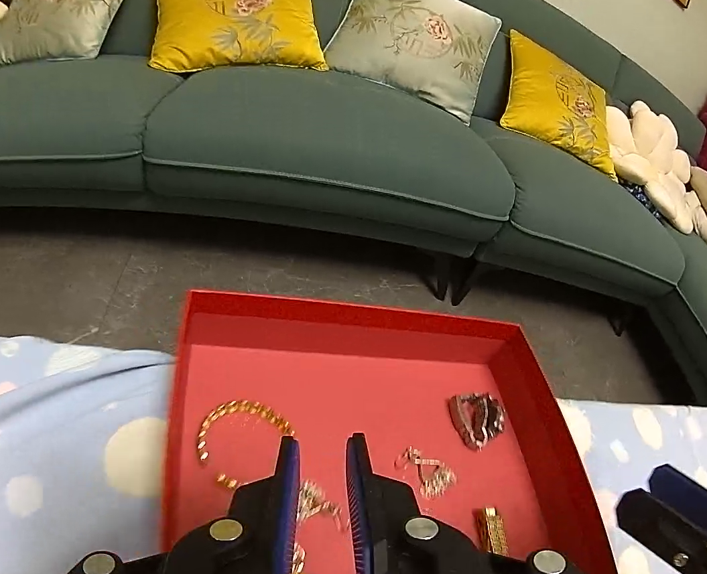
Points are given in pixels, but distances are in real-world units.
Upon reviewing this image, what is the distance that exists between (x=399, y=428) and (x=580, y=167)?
1.028 meters

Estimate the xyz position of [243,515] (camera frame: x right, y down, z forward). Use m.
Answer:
(-0.024, 0.049, 0.078)

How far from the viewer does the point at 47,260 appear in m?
0.771

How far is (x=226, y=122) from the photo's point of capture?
64.4 cm

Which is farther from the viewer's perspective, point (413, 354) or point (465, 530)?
point (413, 354)

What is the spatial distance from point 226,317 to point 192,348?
1.37 inches

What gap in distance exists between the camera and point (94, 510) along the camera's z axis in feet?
0.523

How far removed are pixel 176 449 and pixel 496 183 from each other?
760 mm

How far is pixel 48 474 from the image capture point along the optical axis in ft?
0.535

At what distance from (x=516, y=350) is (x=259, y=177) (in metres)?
0.517

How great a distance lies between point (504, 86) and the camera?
3.614 ft

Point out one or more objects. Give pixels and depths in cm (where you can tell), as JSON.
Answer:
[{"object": "red tray", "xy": [356, 319], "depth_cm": 26.7}, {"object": "thin necklace", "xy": [426, 467]}, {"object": "gold bangle", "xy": [242, 427]}, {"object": "silver watch", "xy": [476, 420], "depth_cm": 26.8}]

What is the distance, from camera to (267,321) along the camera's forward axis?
255 mm

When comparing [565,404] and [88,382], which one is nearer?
[88,382]

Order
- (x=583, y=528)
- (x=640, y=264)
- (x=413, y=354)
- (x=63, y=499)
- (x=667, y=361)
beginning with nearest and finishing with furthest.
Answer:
(x=63, y=499), (x=583, y=528), (x=413, y=354), (x=640, y=264), (x=667, y=361)

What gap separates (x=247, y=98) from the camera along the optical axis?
0.705 m

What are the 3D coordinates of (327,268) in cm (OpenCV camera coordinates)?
(-6.2, -4.4, 99.7)

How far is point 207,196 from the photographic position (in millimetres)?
689
